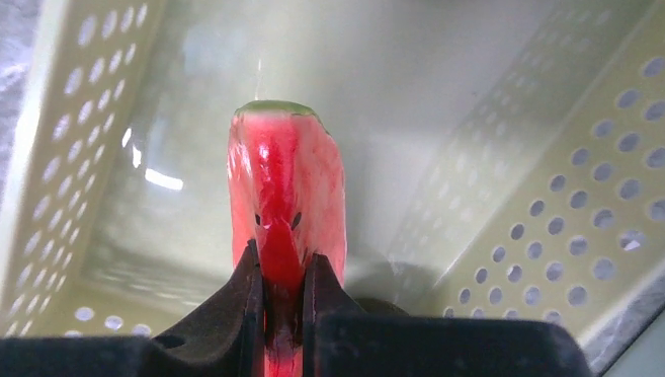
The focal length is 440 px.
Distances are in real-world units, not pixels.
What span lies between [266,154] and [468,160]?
154 mm

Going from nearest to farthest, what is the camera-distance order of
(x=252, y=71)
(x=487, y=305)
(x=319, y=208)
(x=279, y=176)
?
(x=279, y=176), (x=319, y=208), (x=252, y=71), (x=487, y=305)

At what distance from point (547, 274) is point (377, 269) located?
87 millimetres

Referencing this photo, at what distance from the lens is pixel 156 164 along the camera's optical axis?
0.674ft

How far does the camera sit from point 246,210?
0.372 ft

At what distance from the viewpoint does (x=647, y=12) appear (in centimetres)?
19.9

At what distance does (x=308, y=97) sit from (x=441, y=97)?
0.06 metres

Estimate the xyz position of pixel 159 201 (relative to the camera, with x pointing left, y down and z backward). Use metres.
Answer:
(0.086, 0.006, -0.214)

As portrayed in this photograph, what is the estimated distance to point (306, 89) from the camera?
198mm

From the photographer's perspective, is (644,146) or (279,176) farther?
(644,146)

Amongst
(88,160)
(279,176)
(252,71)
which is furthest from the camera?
(252,71)

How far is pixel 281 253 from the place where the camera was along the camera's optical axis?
0.348 feet

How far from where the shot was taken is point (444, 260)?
9.88 inches

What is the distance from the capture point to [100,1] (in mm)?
120

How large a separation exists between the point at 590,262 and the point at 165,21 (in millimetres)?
199

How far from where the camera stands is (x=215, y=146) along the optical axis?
0.20m

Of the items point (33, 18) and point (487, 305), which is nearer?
point (33, 18)

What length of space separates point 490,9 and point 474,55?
19 millimetres

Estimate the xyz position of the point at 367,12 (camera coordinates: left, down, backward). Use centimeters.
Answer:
(-1.5, -7.3, -18.7)

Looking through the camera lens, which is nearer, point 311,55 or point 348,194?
point 311,55

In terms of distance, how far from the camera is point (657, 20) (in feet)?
0.64

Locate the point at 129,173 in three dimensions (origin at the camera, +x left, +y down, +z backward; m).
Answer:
(0.098, -0.007, -0.206)

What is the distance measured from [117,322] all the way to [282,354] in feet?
0.49
